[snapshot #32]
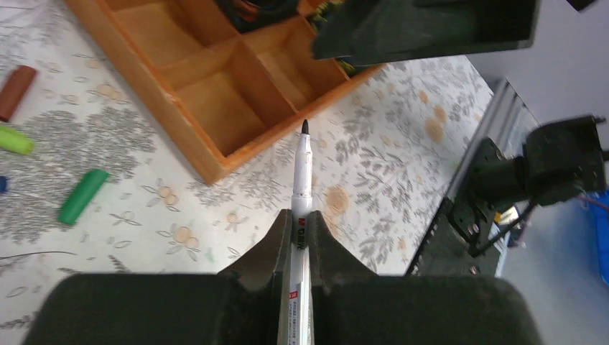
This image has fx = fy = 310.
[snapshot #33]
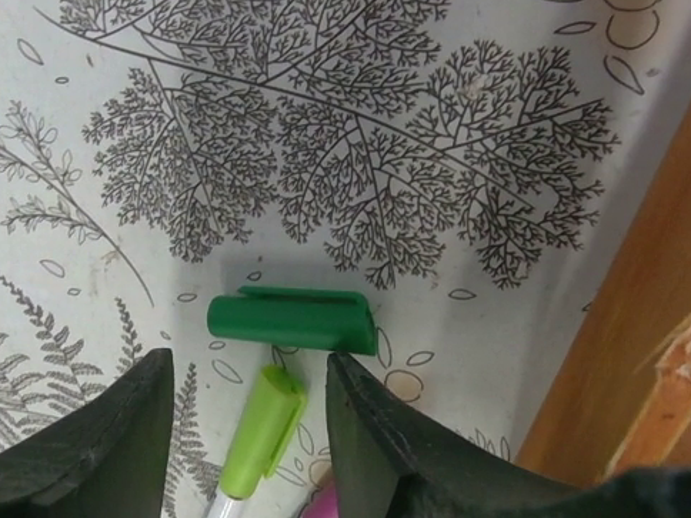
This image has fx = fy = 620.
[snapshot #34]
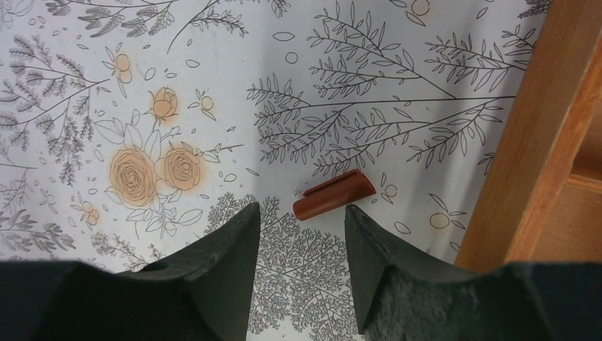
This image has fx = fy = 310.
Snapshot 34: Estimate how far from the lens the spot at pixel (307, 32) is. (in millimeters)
About 150 mm.
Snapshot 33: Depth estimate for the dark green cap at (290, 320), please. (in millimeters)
The depth is 148 mm.
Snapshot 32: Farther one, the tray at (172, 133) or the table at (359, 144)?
My answer is the table.
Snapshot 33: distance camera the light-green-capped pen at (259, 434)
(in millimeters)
Estimated at 160 mm.
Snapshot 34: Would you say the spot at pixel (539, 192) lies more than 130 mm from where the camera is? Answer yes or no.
No
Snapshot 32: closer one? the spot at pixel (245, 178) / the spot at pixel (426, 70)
The spot at pixel (245, 178) is closest.
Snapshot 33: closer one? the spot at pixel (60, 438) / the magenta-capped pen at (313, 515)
That would be the spot at pixel (60, 438).
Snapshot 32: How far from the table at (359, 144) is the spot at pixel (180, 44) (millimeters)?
They're about 217 mm apart.
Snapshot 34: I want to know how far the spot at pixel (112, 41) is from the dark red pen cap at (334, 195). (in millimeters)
164 mm or so.
